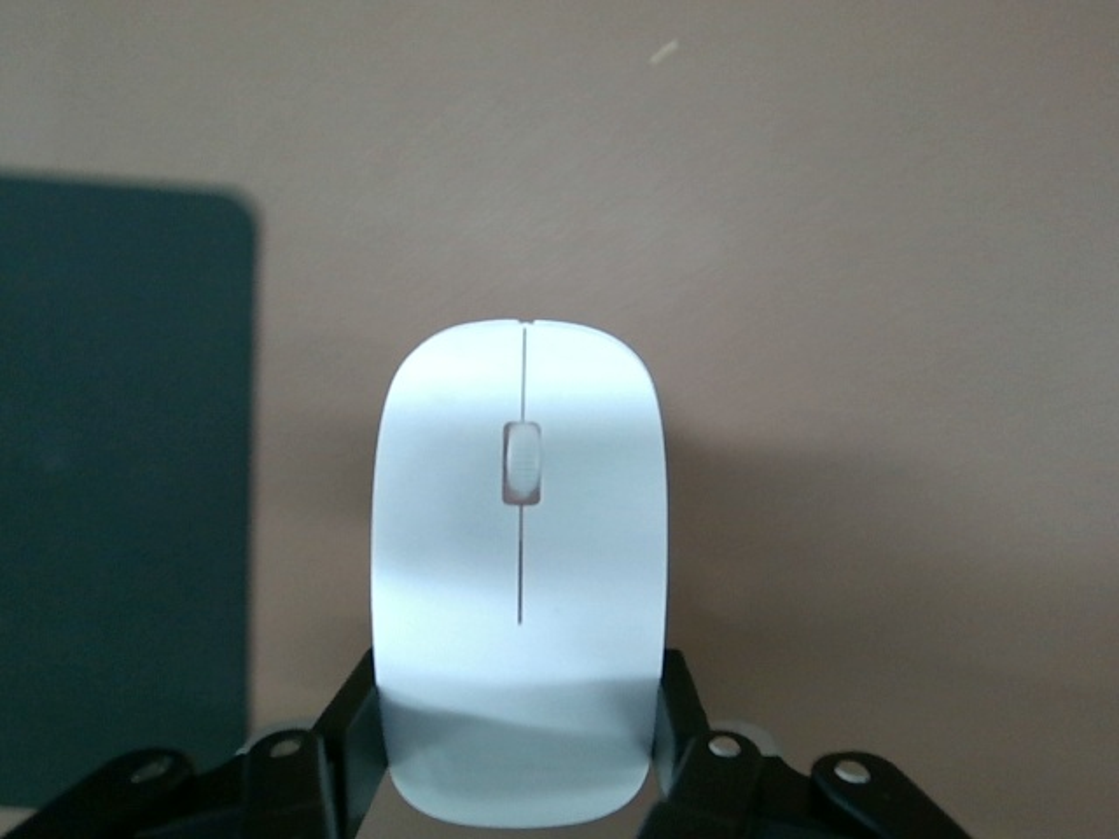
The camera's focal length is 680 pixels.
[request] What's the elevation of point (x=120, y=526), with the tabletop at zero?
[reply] It's 0.0 inches up.
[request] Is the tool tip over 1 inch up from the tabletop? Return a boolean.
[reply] True.
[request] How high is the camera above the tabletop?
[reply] The camera is at 8.2 inches.
